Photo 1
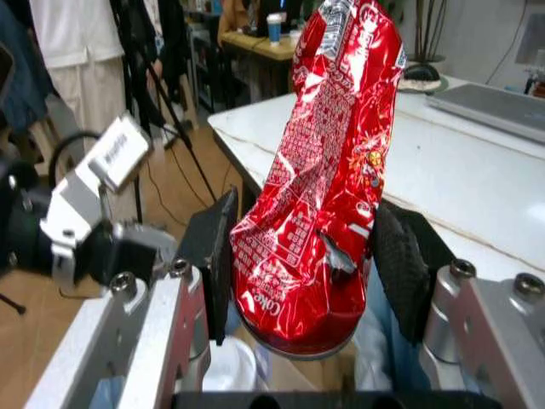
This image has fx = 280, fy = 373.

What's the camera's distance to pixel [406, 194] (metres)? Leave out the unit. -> 0.448
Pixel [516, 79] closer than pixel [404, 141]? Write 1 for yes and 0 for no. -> 0
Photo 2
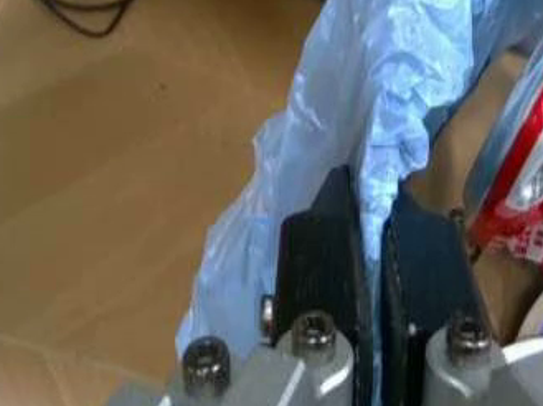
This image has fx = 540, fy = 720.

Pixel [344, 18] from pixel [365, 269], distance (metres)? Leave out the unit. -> 0.046
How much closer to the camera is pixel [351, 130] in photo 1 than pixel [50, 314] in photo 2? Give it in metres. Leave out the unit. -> 0.579
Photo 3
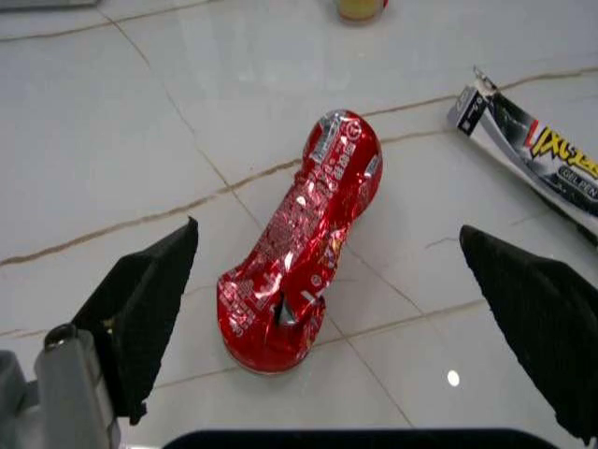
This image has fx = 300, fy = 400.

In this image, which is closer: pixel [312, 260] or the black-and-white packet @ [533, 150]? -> pixel [312, 260]
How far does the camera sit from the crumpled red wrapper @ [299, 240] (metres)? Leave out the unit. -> 0.163
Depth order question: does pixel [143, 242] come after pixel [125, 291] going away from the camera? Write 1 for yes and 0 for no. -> 1
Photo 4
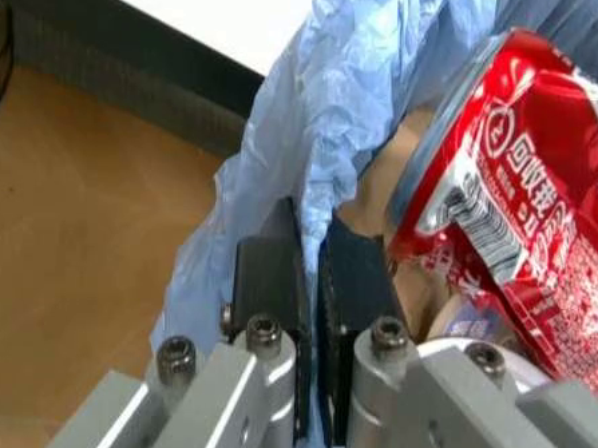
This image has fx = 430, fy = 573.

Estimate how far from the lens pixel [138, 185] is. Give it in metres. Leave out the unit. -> 1.021
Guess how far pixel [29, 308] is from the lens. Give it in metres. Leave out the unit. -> 0.795
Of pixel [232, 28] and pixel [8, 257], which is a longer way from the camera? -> pixel [8, 257]
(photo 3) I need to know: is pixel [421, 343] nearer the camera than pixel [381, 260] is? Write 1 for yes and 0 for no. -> 1
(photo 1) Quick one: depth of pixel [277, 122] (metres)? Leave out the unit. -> 0.714
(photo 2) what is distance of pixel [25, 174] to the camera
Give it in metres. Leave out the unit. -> 0.757
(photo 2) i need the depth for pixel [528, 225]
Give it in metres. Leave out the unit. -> 0.101
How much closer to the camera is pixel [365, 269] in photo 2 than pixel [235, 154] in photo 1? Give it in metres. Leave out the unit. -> 0.506
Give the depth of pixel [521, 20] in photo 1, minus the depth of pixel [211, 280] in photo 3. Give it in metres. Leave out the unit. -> 1.699
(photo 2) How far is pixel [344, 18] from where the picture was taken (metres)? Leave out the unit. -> 0.117
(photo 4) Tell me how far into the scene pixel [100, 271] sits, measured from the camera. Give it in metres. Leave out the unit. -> 0.896
